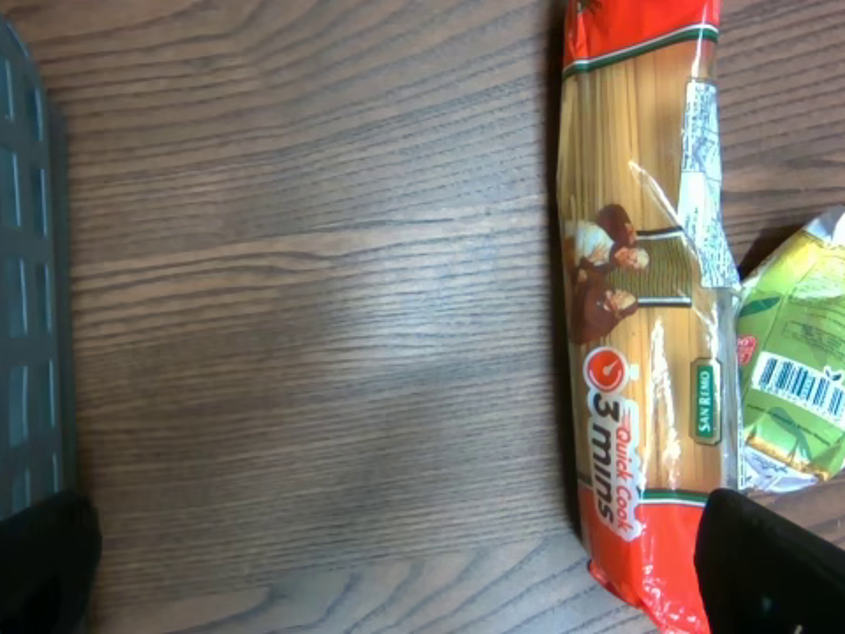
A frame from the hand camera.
| the pasta packet seen at <650, 266> horizontal side vs hand | right |
| the pasta packet seen at <650, 266> offset from fingertips along pointing direction (centimetres) | 13.8 |
| left or right from the jaws to the green snack packet seen at <840, 316> | right |
| jaw tips to the green snack packet seen at <840, 316> forward along the tool axis (centimetres) | 14.1 |
